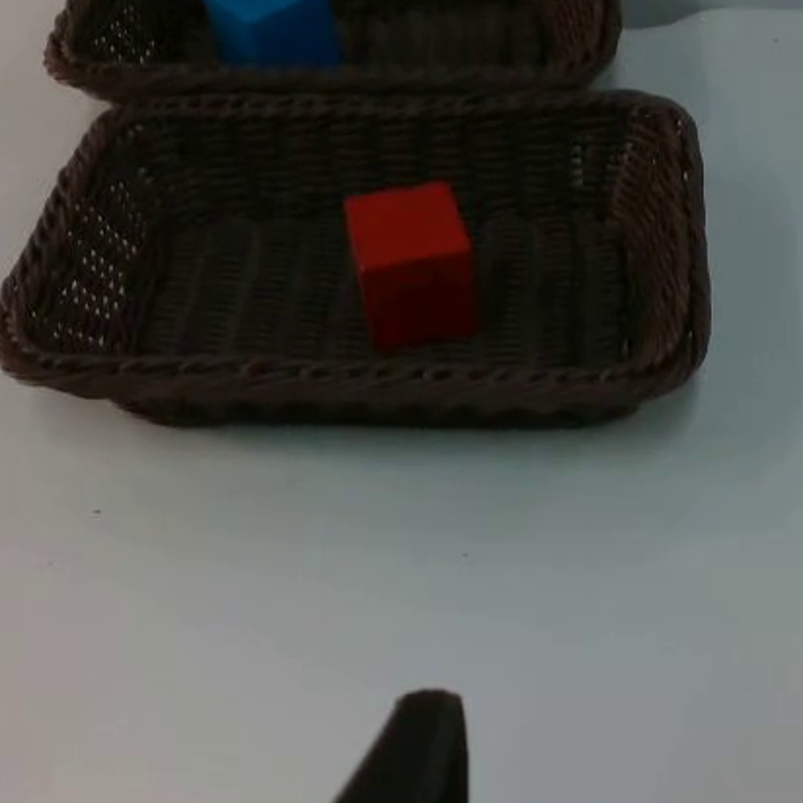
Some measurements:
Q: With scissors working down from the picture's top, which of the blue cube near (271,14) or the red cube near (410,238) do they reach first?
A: The blue cube.
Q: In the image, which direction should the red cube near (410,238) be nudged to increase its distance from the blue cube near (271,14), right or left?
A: Right.
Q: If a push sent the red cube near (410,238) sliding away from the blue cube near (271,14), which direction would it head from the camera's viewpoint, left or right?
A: Right.
